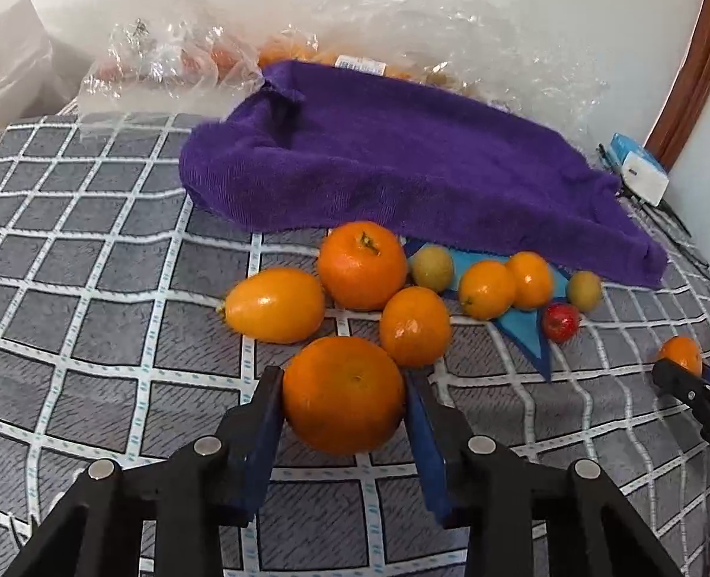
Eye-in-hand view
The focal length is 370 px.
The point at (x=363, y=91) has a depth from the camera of 0.33 meters.
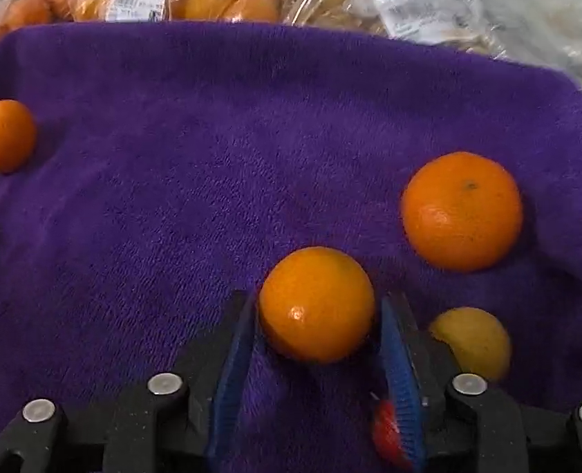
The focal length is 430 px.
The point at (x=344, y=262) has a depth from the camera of 0.12 meters.
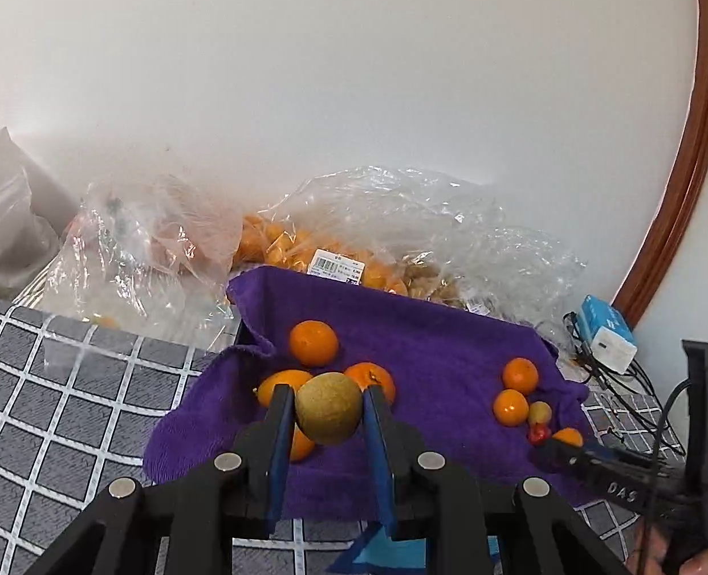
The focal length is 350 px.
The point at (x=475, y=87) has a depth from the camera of 0.40 meters.
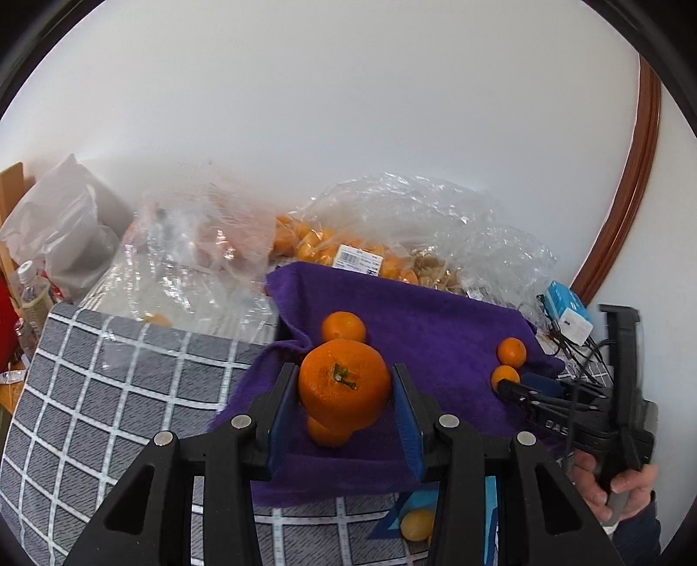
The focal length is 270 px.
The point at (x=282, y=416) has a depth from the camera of 0.08 meters.
